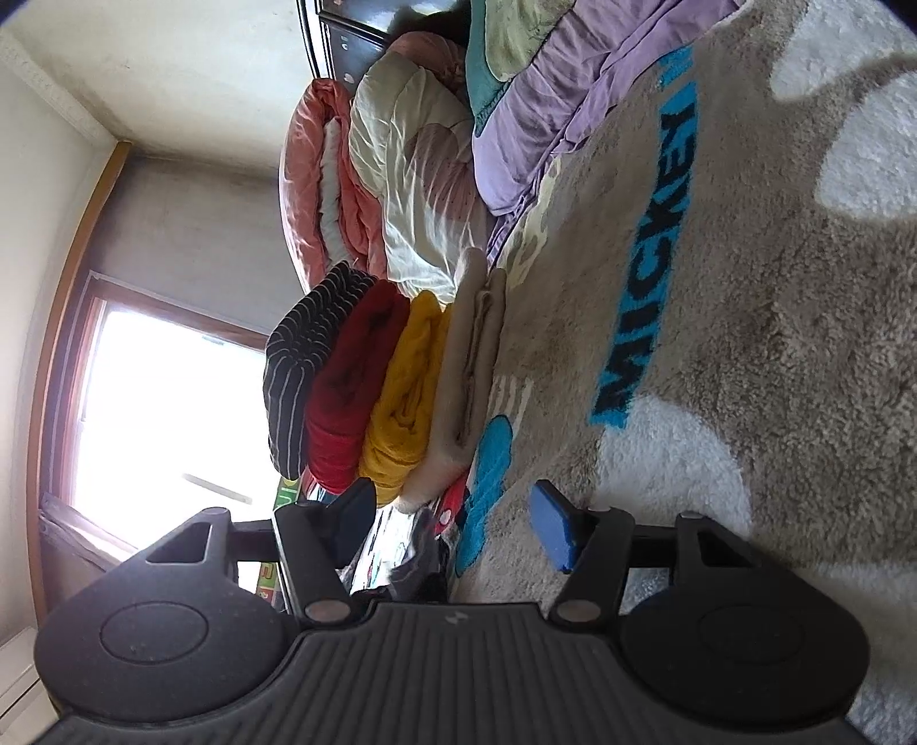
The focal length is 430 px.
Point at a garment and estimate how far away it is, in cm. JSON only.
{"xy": [348, 384], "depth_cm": 34.4}
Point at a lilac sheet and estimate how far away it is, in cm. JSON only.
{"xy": [600, 47], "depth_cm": 21.0}
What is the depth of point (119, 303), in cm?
162.3
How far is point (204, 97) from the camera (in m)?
1.04
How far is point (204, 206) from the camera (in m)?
1.69
